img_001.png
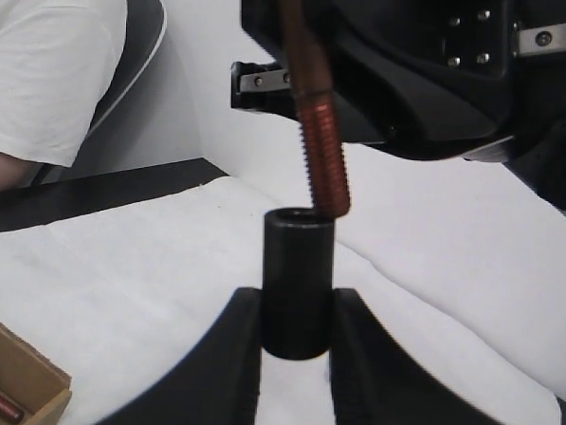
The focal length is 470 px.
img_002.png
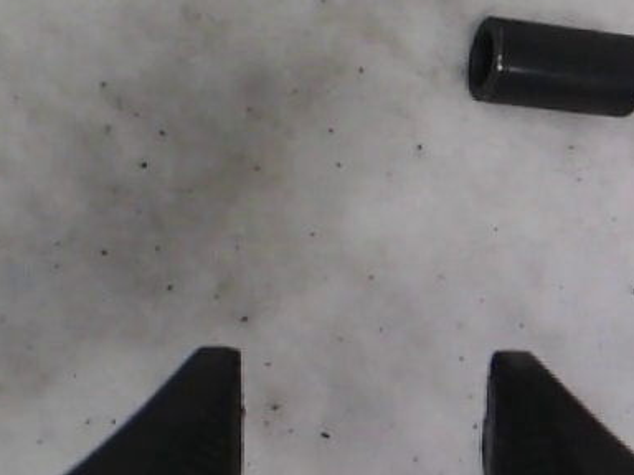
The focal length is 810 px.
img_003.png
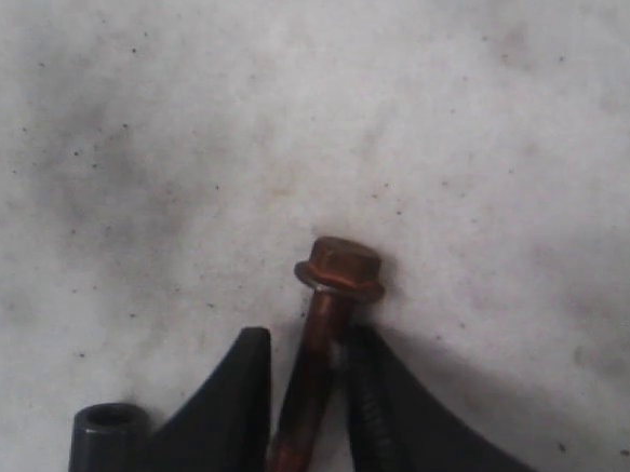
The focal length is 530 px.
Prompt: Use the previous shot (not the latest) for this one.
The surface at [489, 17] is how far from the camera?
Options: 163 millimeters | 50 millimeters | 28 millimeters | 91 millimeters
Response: 163 millimeters

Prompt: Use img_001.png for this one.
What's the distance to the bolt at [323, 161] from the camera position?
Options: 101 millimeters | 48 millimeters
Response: 101 millimeters

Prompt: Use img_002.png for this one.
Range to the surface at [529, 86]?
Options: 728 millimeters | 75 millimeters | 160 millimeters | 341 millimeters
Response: 160 millimeters

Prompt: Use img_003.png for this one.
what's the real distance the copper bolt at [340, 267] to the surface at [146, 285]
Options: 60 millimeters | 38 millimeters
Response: 60 millimeters

